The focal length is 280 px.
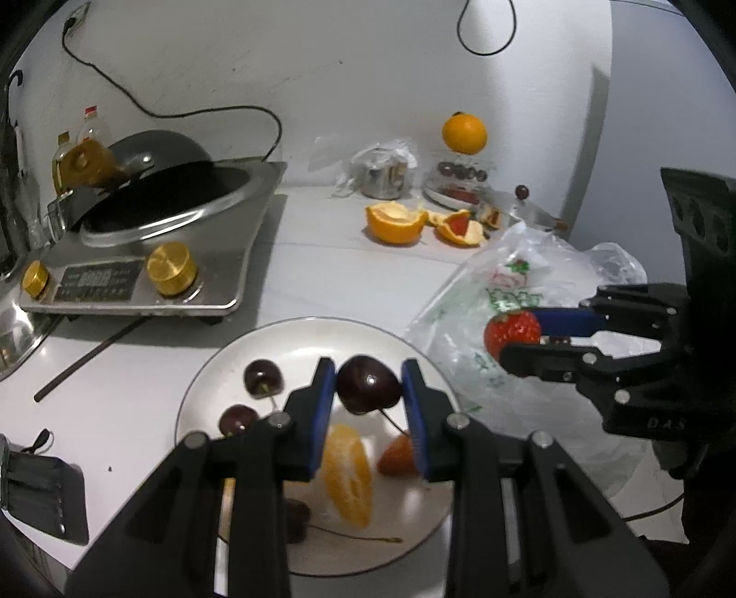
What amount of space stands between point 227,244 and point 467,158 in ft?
1.680

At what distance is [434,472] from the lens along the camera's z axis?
6.4cm

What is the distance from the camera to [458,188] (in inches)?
21.61

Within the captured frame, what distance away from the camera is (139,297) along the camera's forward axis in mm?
172

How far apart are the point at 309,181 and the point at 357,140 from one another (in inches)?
5.75

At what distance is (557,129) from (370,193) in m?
0.673

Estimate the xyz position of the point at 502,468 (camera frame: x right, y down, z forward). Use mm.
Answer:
(38, 48, 61)

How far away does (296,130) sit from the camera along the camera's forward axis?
0.522 m

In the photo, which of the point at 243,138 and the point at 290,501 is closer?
the point at 290,501

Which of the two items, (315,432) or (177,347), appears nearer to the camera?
(315,432)

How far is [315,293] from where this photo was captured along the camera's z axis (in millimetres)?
304

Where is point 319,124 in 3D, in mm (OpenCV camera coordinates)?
(-101, -375, 525)

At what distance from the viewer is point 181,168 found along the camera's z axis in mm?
311

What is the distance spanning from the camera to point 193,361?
0.211 metres

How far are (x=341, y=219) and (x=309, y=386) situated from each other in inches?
15.92

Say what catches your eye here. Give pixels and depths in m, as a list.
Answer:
- black wok [152,193]: 0.270 m
- white plate [303,335]: 0.218 m

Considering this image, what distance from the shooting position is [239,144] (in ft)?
1.652

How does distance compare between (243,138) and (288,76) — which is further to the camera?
(243,138)
